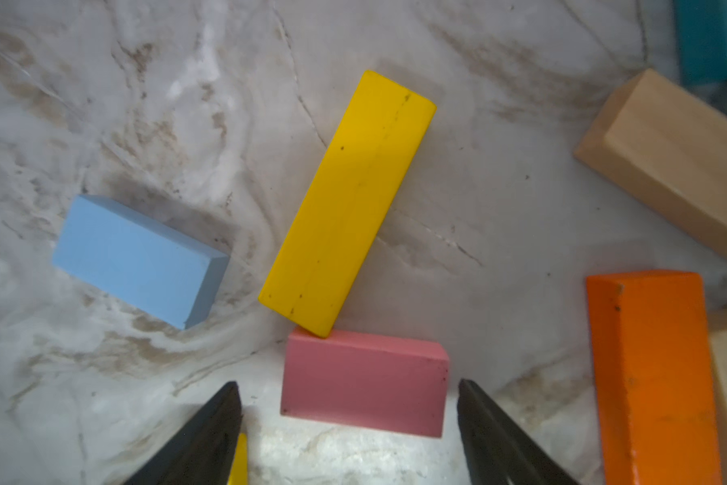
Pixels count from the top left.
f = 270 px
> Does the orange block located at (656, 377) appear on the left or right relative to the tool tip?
From the hand's current position, the orange block located at (656, 377) is to the right.
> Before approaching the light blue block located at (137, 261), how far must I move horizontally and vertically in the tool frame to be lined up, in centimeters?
In gripper coordinates, pointing the fingers straight at the light blue block located at (137, 261) calls for a shift of 8.2 centimeters left and 3.5 centimeters up.
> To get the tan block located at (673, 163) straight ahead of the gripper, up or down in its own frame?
For pointing at the tan block located at (673, 163), the required vertical shift in gripper coordinates is up.
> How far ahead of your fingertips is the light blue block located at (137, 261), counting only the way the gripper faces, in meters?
The light blue block located at (137, 261) lies ahead of the gripper tips, along the gripper axis, by 0.026 meters.
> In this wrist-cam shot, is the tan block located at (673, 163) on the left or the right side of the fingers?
For alignment with the tan block located at (673, 163), the direction of travel is right.
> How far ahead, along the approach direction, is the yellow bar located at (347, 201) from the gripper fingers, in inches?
Ignoring sideways offset, the yellow bar located at (347, 201) is ahead of the fingertips along the approach axis by 1.3 inches.
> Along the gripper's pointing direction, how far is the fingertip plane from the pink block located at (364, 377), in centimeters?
The forward distance from the fingertips along the approach axis to the pink block located at (364, 377) is 0.5 centimeters.
